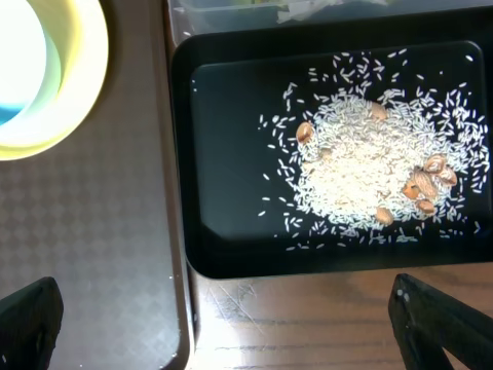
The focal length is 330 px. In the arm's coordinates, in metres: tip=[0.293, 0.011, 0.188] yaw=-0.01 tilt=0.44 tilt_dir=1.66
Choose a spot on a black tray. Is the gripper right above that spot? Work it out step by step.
Black tray: pixel (234, 68)
Going straight down, the gripper lands at: (229, 226)
Offset right in the image ~ 0.003 m
Offset up in the image ~ 0.137 m
Image right, in the arm's axes = (cos(yaw), sin(yaw)) = (cos(-0.01), sin(-0.01)) = (1.000, -0.010)
Image up, in the arm's axes = (-sin(yaw), cos(yaw)) = (0.010, 1.000)
Move = offset right * image right + offset up * image up = 0.003 * (1.000, -0.010) + 0.137 * (0.010, 1.000) = (0.004, 0.137) m
Target = tip + move = (0.293, 0.011) + (0.004, 0.137) = (0.297, 0.148) m
Distance to move = sqrt(0.004**2 + 0.137**2) = 0.137 m
Lined up (within 0.02 m)? 0.137 >= 0.02, so no
